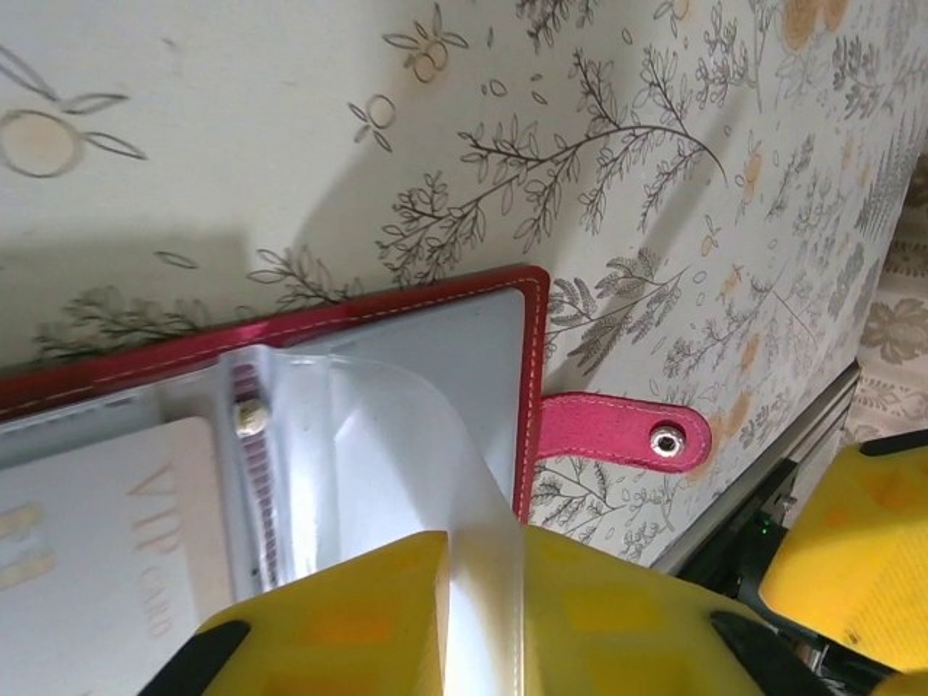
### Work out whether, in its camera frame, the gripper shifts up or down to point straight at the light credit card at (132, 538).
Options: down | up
up

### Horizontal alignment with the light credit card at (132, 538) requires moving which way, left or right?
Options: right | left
left

